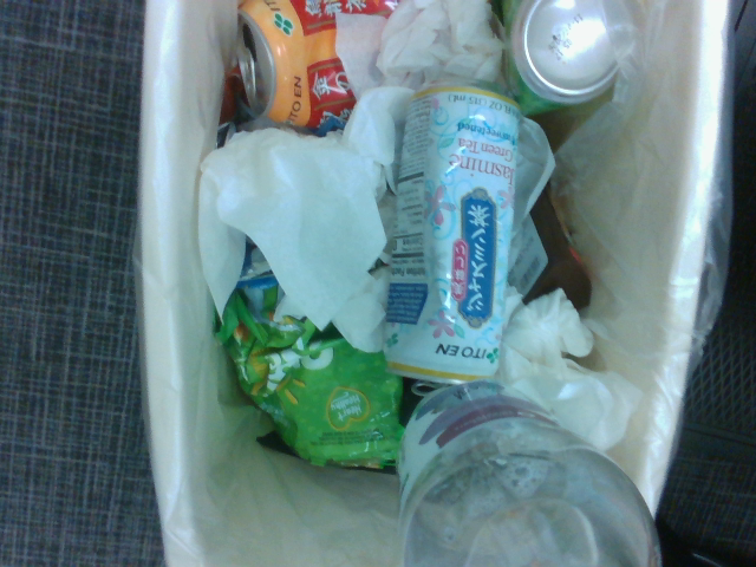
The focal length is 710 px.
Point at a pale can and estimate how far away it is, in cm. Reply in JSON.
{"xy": [455, 235], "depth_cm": 32.8}
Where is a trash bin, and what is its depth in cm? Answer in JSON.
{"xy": [177, 354], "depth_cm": 27.3}
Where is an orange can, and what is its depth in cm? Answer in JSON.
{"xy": [287, 65], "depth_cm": 34.6}
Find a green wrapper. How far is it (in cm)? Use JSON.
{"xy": [328, 401], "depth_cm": 38.3}
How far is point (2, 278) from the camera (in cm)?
64.7
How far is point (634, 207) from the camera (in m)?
0.323
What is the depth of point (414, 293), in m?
0.338
